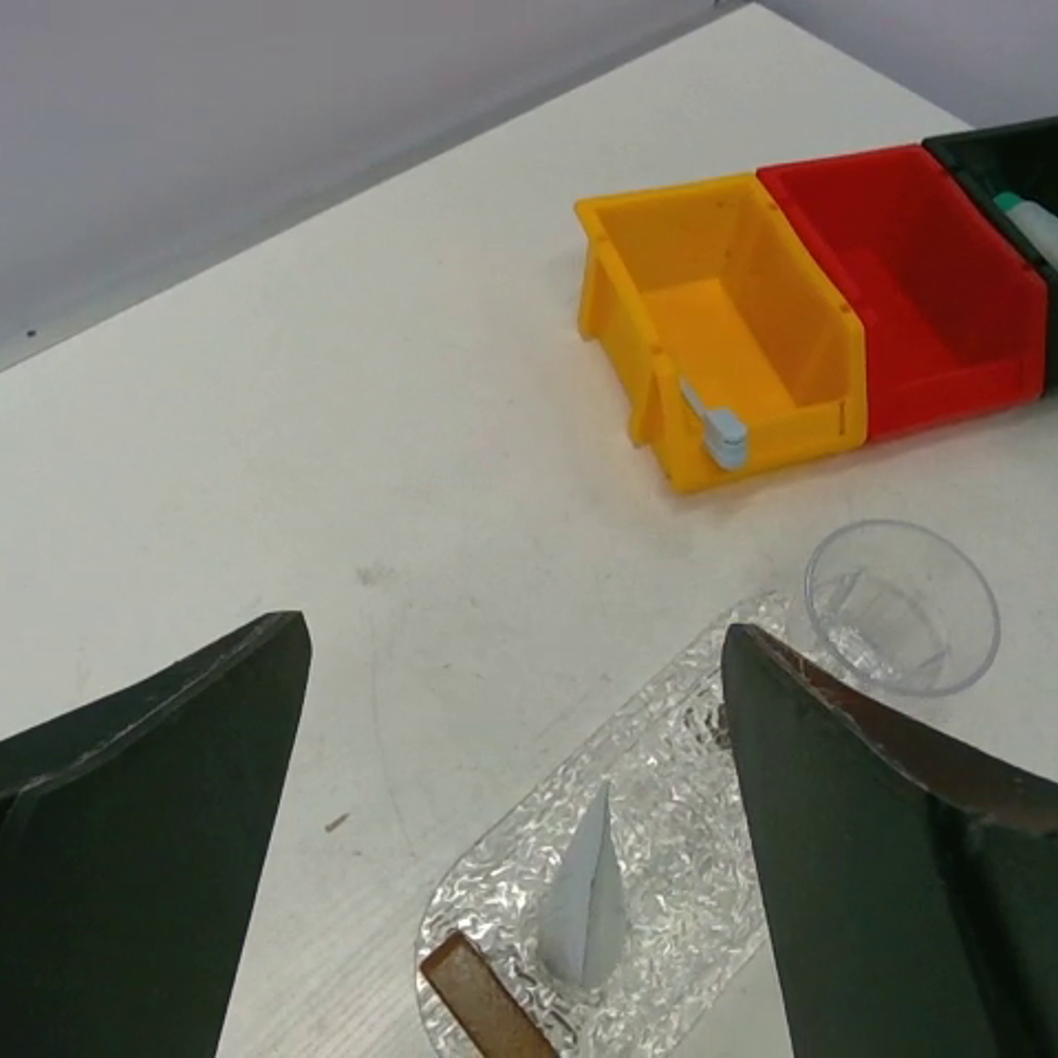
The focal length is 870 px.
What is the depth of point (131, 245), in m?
0.575
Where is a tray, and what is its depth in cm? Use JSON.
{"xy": [666, 772], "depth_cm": 41.5}
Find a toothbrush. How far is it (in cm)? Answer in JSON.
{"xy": [719, 422], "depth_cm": 44.5}
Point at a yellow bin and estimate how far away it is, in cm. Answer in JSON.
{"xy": [792, 415], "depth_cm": 47.8}
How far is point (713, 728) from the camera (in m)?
0.427
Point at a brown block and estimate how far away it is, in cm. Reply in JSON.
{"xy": [479, 992], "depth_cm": 29.1}
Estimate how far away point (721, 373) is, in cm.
54.7
